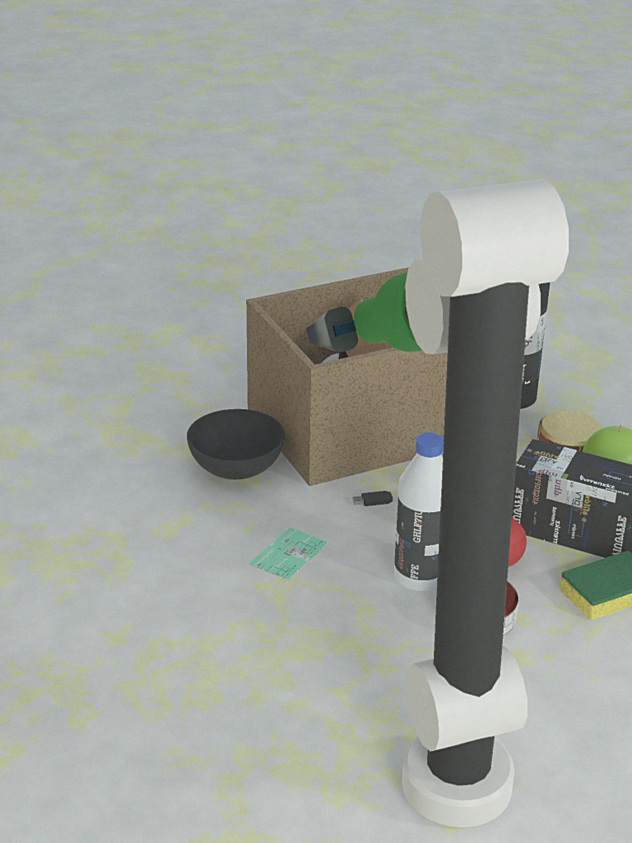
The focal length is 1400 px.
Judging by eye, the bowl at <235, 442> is 1.83 m from the camera.
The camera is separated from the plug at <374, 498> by 1.73 m.
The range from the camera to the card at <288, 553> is 1.65 m.
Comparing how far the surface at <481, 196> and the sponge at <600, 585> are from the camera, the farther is the sponge at <600, 585>.
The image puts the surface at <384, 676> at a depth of 1.47 m.
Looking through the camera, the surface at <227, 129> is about 2.83 m away.
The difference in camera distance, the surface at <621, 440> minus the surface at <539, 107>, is -1.24 m.
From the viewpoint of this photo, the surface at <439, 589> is 1.21 m away.
